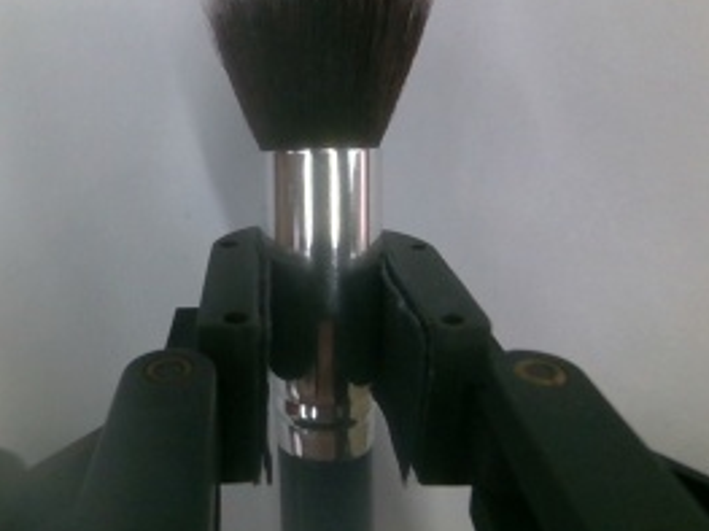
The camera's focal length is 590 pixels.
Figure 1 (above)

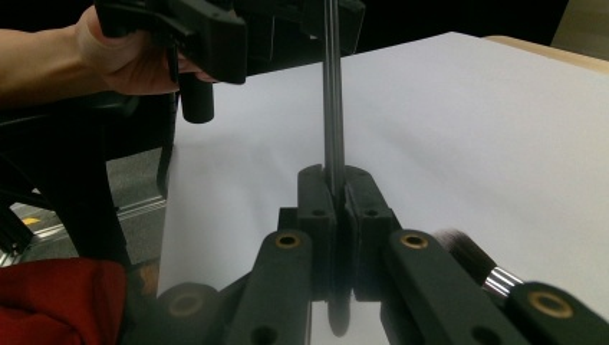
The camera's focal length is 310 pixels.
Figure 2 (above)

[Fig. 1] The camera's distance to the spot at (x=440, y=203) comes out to 13.5 cm.
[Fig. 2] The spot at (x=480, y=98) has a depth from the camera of 35.4 cm.
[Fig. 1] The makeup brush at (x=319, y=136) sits 8.2 cm from the camera.
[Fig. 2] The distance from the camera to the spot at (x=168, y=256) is 22.5 cm.
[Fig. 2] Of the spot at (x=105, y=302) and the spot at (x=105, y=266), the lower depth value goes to the spot at (x=105, y=302).
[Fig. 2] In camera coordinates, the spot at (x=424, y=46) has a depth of 51.9 cm.
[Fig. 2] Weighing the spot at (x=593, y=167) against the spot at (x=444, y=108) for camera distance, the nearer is the spot at (x=593, y=167).
